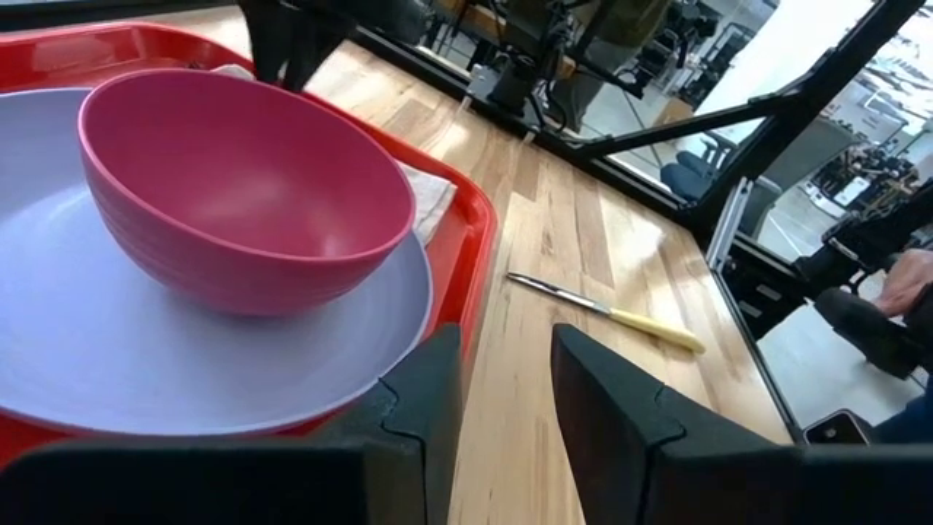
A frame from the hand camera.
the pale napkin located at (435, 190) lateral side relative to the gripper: left
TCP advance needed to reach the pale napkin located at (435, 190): 35.2 cm
